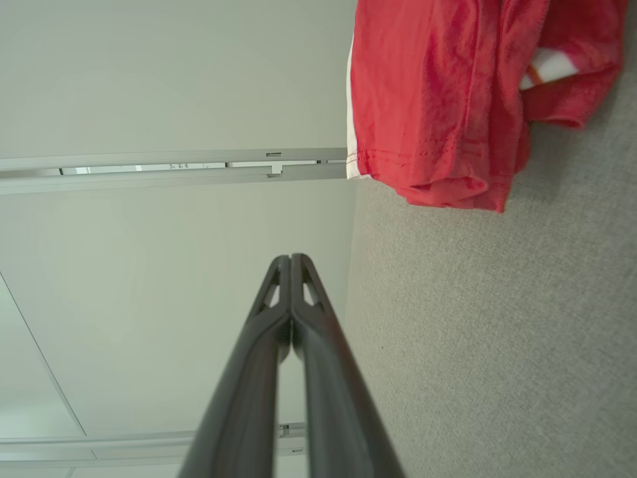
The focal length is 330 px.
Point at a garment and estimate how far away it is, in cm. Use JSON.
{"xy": [440, 99], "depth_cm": 13.9}
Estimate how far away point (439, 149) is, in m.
0.138
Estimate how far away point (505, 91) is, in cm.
13.2
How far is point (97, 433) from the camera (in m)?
1.199
